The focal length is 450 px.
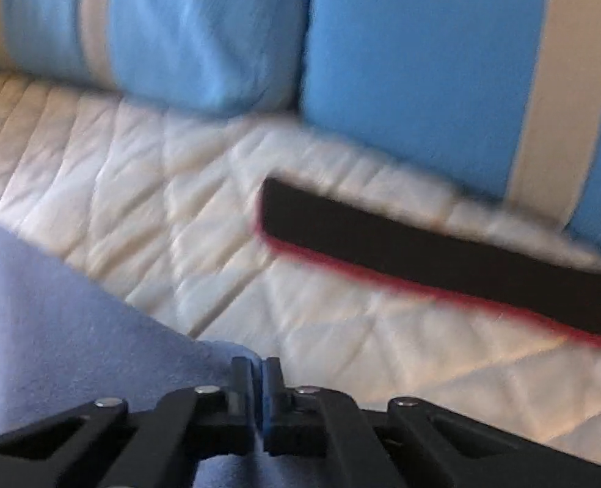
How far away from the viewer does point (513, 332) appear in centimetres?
20.1

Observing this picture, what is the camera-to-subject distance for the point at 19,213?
0.261m

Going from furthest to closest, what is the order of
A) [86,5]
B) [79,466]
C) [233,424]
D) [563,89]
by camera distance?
[86,5]
[563,89]
[233,424]
[79,466]

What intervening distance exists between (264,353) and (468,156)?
17.1 cm

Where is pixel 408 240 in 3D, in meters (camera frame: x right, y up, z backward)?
(0.059, 0.002, -0.242)

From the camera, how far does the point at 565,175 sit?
0.229 m

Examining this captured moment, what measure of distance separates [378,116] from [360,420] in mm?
242

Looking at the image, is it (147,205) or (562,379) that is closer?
(562,379)

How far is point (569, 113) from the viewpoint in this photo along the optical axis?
0.215 m

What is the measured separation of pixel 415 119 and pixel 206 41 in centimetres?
16.8

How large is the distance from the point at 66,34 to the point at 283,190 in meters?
0.311

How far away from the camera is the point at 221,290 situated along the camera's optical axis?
8.89 inches

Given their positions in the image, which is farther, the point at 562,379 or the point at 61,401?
the point at 562,379

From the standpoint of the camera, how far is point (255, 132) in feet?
1.069

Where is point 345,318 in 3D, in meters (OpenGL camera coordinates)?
(0.022, -0.035, -0.215)

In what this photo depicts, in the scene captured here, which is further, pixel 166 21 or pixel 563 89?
pixel 166 21

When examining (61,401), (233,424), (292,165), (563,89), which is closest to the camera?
(233,424)

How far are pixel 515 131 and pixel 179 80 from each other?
25.8cm

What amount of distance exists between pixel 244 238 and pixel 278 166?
0.067 metres

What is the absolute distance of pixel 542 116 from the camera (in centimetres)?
22.5

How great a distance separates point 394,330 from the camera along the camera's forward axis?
20.8 centimetres

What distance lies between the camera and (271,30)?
311mm

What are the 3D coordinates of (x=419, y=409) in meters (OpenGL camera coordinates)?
(0.026, -0.034, -0.088)
